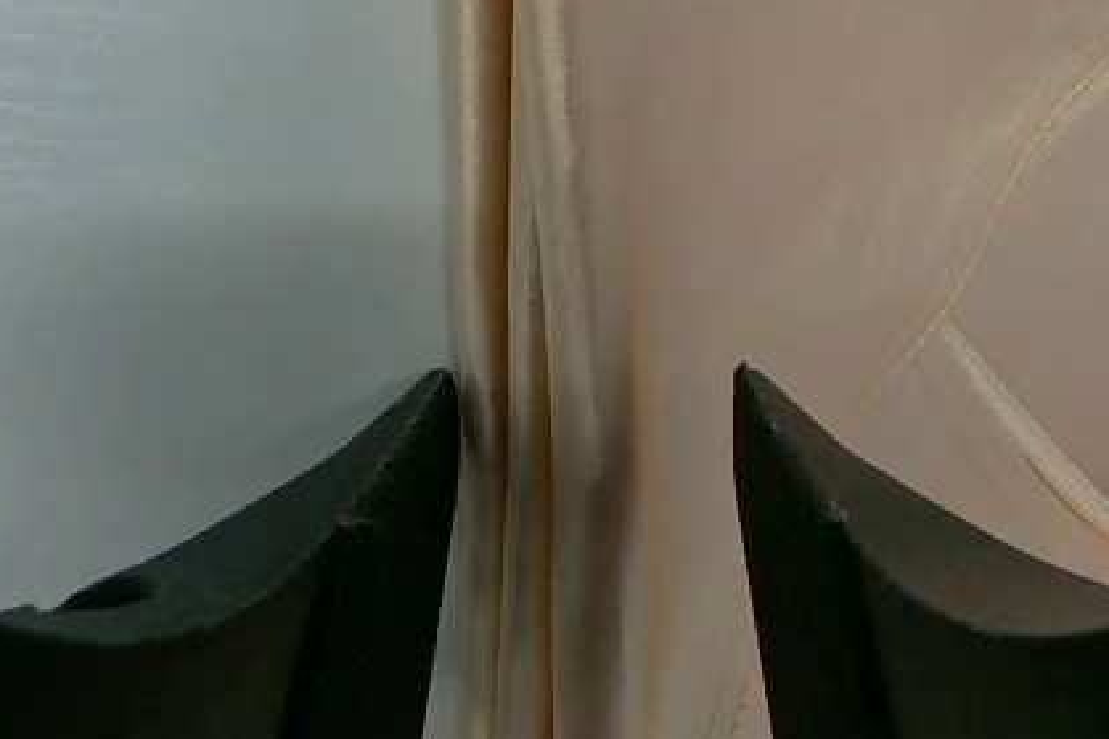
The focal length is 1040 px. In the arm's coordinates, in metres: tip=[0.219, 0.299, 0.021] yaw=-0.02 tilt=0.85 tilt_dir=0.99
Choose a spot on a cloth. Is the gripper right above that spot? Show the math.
Cloth: at (932, 54)
Going straight down, the gripper lands at: (563, 380)
Gap right in the picture: about 0.076 m
Gap up in the picture: about 0.048 m
Picture right, in the arm's axes = (cos(yaw), sin(yaw)) = (cos(-0.02), sin(-0.02)) = (1.000, -0.020)
Picture up, in the arm's axes = (-sin(yaw), cos(yaw)) = (0.020, 1.000)
Move = gap right * picture right + gap up * picture up = 0.076 * (1.000, -0.020) + 0.048 * (0.020, 1.000) = (0.077, 0.046) m
Goal = tip + move = (0.219, 0.299) + (0.077, 0.046) = (0.296, 0.345) m
Length of the move = sqrt(0.077^2 + 0.046^2) = 0.090 m
Lined up (within 0.02 m)? 0.090 >= 0.02, so no
